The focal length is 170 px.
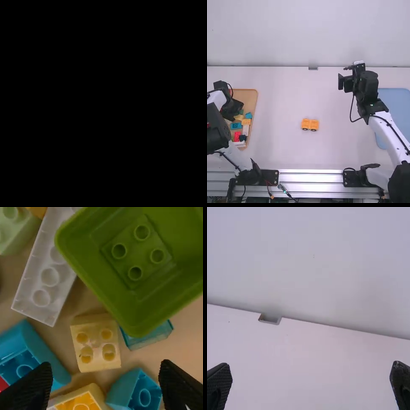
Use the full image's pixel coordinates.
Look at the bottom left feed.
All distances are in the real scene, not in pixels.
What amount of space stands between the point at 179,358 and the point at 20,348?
0.13 metres

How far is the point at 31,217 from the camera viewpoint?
0.10 meters

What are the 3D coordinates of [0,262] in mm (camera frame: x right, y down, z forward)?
(-74, -34, 123)

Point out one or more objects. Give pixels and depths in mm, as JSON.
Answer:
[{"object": "pale yellow block", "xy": [96, 348], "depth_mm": 120}]

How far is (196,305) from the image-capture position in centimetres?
12.9

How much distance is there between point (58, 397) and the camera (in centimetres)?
14.5

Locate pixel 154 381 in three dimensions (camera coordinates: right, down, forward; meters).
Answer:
(0.046, 0.064, 0.142)

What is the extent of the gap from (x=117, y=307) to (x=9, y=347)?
85 mm

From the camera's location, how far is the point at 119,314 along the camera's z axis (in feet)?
0.29

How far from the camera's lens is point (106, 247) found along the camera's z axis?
0.10 m

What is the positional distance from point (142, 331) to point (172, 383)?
28 millimetres

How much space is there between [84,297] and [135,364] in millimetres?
74

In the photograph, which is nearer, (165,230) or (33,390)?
(33,390)

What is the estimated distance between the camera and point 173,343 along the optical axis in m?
0.14

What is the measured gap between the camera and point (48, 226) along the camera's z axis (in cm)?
10.3

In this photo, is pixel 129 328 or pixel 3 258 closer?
pixel 129 328

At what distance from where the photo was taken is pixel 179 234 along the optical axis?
9.2cm

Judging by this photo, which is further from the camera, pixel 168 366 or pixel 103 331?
pixel 103 331
